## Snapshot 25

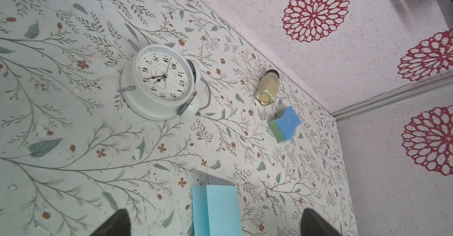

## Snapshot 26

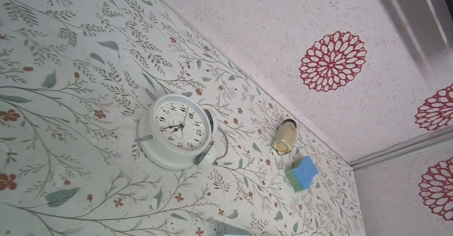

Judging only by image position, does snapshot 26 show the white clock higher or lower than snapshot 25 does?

Lower

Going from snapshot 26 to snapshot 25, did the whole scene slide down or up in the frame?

Up

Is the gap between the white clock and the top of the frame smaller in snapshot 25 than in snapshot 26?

Yes

